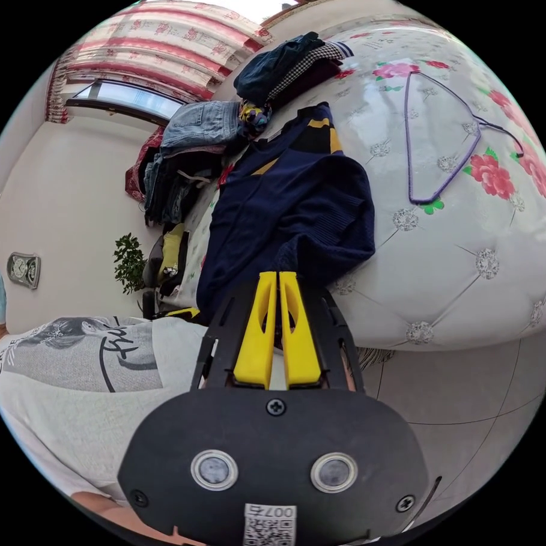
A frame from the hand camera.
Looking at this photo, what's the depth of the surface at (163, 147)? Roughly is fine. 54 cm.
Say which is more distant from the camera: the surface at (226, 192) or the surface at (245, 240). The surface at (226, 192).
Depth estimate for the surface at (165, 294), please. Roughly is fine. 94 cm.
